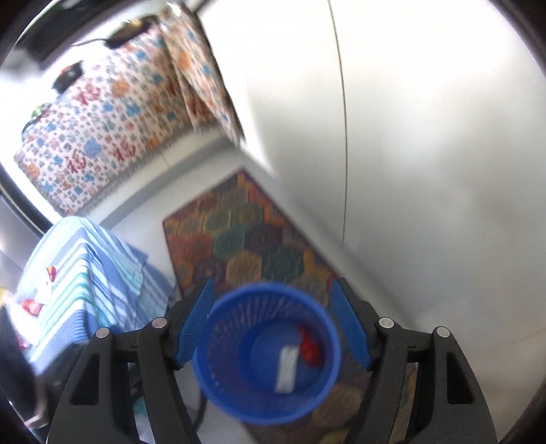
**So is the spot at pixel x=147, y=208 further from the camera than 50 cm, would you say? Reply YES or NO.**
YES.

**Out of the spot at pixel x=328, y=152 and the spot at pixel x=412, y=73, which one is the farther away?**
The spot at pixel x=328, y=152.

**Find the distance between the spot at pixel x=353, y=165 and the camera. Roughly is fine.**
33 cm.

